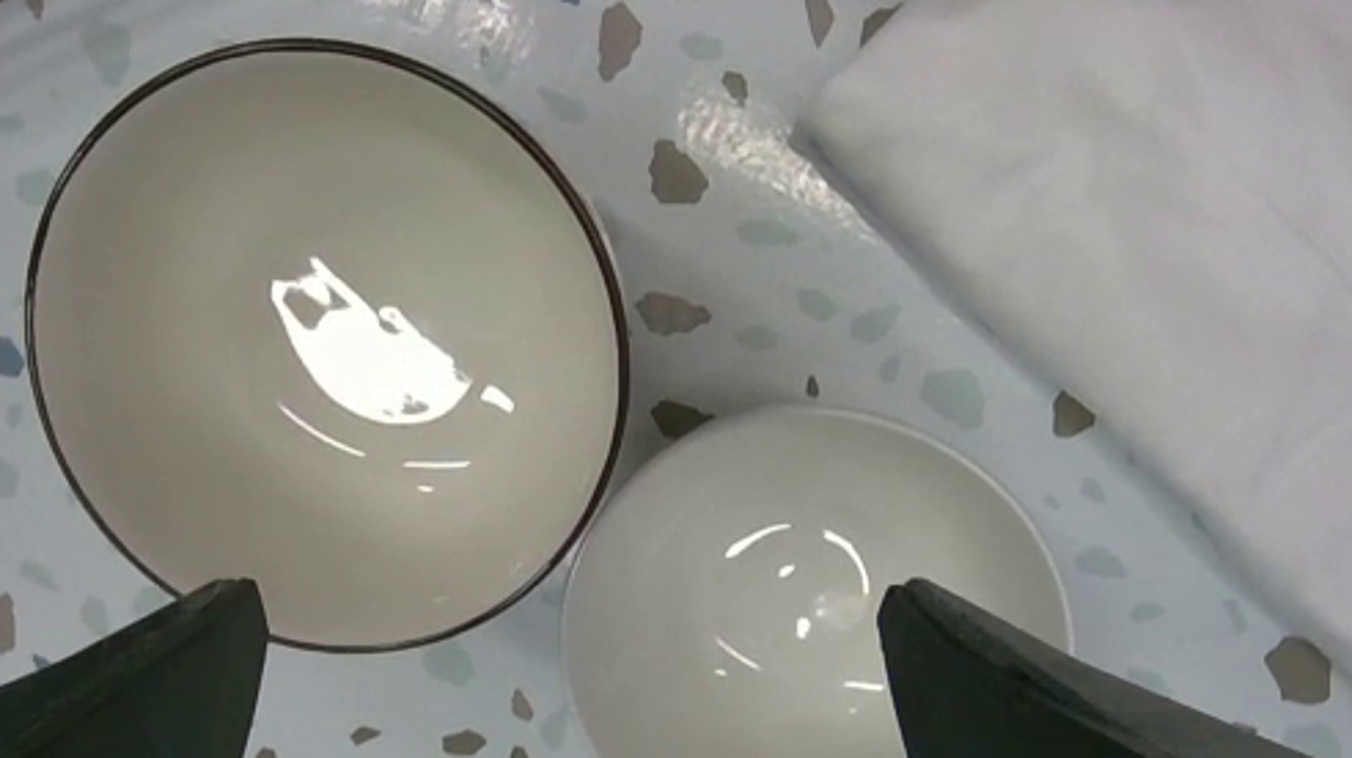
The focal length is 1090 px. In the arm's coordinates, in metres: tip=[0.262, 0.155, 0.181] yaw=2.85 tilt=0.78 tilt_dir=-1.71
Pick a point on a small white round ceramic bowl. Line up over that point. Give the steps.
Small white round ceramic bowl: pixel (724, 660)
Where the gripper would land: (643, 493)
Offset right in the picture ≈ 0.019 m
Offset up in the picture ≈ -0.057 m
Picture right, in the arm's axes = (cos(yaw), sin(yaw)) = (cos(2.85), sin(2.85)) = (-0.958, 0.287)
Picture up, in the arm's axes = (-sin(yaw), cos(yaw)) = (-0.287, -0.958)
Move = offset right · picture right + offset up · picture up = 0.019 · (-0.958, 0.287) + (-0.057) · (-0.287, -0.958) = (-0.002, 0.060) m
Goal = tip + move = (0.262, 0.155) + (-0.002, 0.060) = (0.260, 0.215) m
Distance to move = √((-0.002)² + 0.060²) = 0.060 m
Lined up to begin with (within 0.02 m)? 0.060 ≥ 0.02, so no
